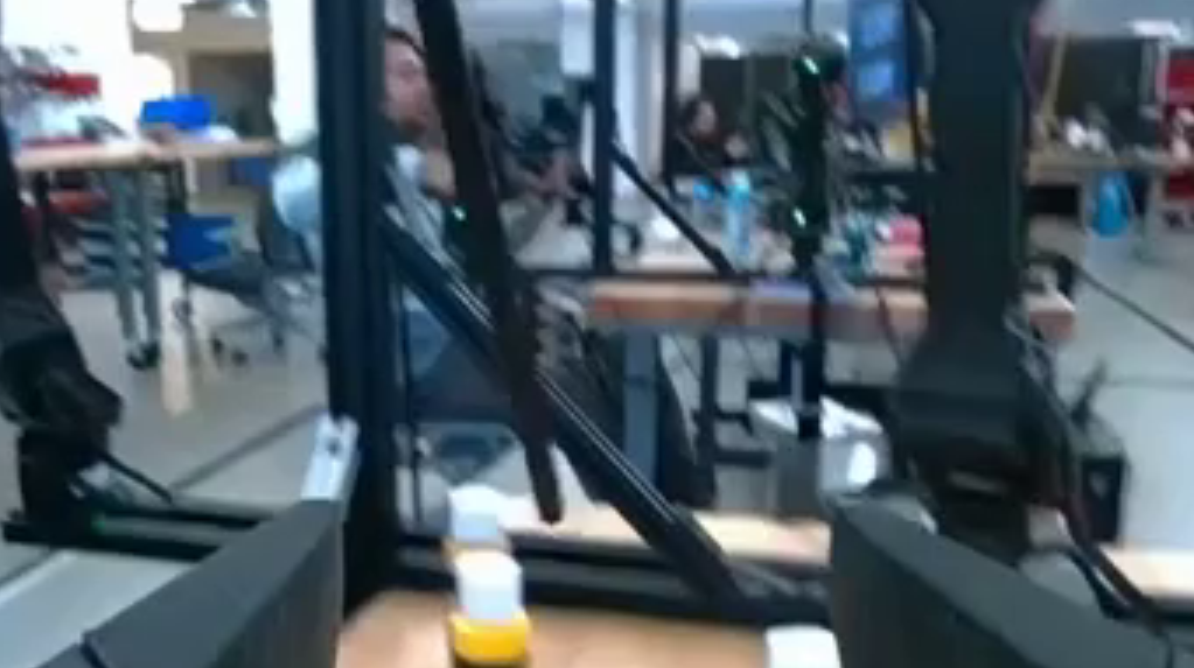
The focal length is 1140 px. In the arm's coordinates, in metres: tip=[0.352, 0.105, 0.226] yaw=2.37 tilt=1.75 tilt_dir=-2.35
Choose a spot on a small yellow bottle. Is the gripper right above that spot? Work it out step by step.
Small yellow bottle: pixel (491, 610)
Where the gripper would land: below the image
Error right in the image ≈ -0.015 m
Error up in the image ≈ 0.355 m
Image right, in the arm's axes = (cos(yaw), sin(yaw)) = (cos(2.37), sin(2.37)) = (-0.717, 0.697)
Image up, in the arm's axes = (-sin(yaw), cos(yaw)) = (-0.697, -0.717)
Move = error right × image right + error up × image up = -0.015 × (-0.717, 0.697) + 0.355 × (-0.697, -0.717) = (-0.237, -0.265) m
New position = tip + move = (0.352, 0.105) + (-0.237, -0.265) = (0.115, -0.160) m
Distance to move = √((-0.237)² + (-0.265)²) = 0.356 m
Lined up (within 0.02 m)? 0.356 ≥ 0.02, so no
